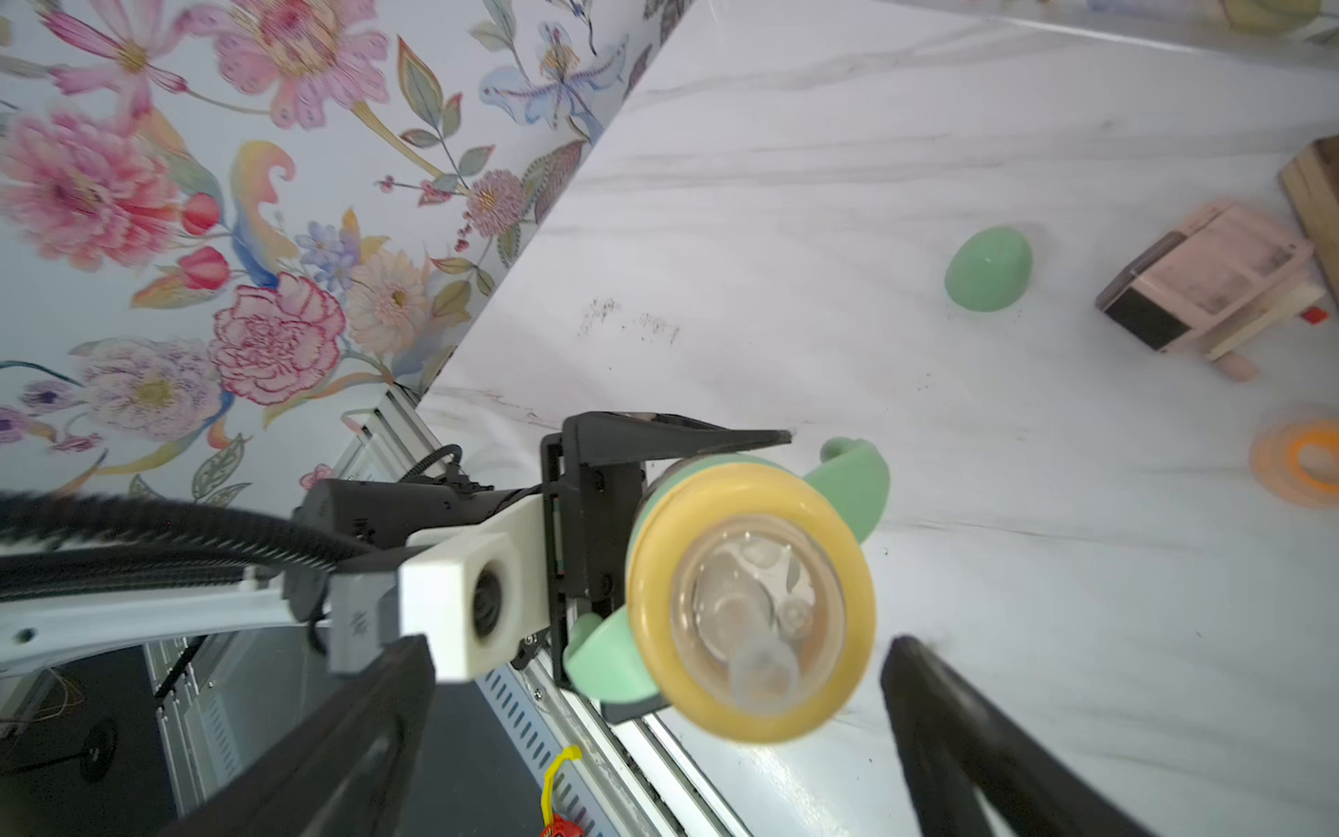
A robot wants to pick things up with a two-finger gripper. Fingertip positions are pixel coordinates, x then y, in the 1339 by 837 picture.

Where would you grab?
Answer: [[974, 230], [1007, 314]]

